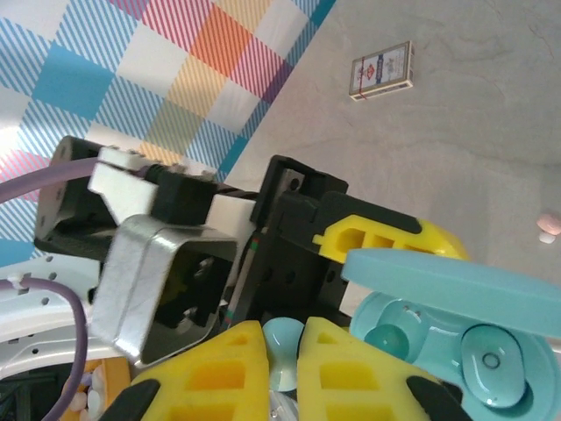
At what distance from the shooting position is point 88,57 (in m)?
0.509

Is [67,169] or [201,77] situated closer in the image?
[67,169]

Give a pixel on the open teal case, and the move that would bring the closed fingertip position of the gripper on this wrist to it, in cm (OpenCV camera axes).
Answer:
(440, 345), offset (4.9, 0.6, 1.2)

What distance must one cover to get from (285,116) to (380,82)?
0.640 feet

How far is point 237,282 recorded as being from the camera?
0.524 feet

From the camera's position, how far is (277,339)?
0.279 ft

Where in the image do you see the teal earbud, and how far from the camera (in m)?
[282,349], 0.084 m

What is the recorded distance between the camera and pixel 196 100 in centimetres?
63.4

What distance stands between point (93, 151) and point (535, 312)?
0.619ft

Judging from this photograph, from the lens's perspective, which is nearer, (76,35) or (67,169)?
(67,169)

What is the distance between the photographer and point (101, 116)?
0.564 m

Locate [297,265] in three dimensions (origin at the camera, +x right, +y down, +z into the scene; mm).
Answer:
(10, 25, 161)

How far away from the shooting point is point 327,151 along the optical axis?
535mm

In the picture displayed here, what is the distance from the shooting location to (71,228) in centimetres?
17.5

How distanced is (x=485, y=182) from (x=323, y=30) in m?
0.398

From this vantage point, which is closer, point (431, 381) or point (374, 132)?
point (431, 381)

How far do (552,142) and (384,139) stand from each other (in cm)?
18.6

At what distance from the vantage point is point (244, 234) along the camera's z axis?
16.2cm

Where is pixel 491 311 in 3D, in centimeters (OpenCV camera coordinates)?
(4.6, 2.2, 7.4)
